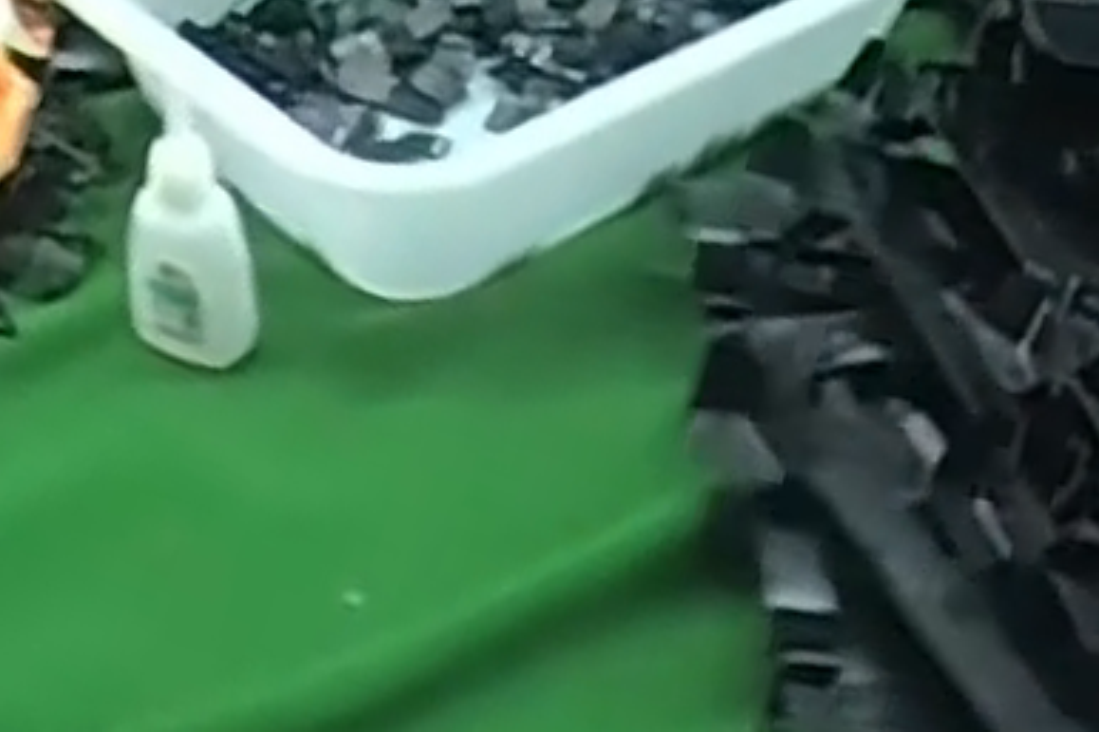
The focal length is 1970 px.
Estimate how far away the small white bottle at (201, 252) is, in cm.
51.9
